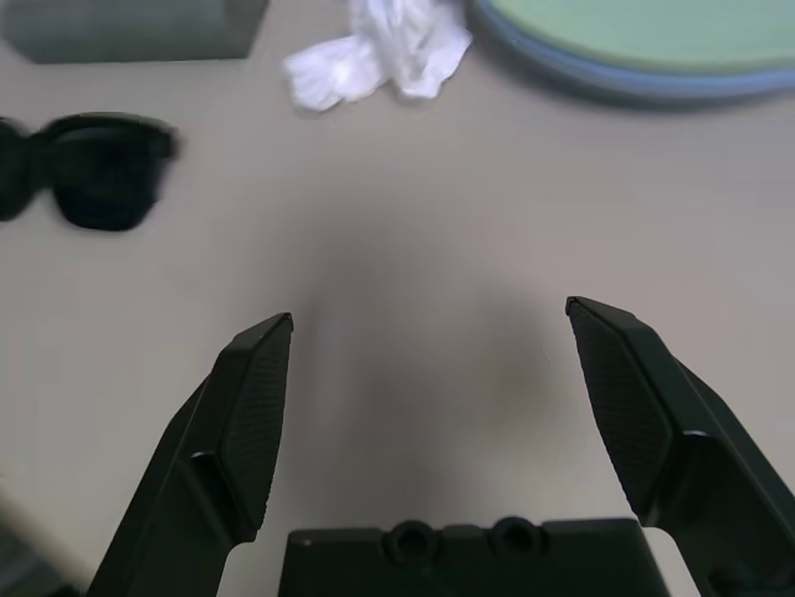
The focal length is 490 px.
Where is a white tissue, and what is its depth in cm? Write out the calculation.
Position in the image: (410, 44)
Edges: (285, 61), (470, 40)
Size in pixels = √((470 − 285)² + (61 − 40)²) = 186 px
Actual size ≈ 8.7 cm
Distance from the camera = focal length × actual size / size in pixels = 490 × 8.7 / 186 = 22.9 cm
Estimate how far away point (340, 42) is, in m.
0.223
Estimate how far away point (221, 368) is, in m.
0.097
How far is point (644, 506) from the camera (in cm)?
8.7
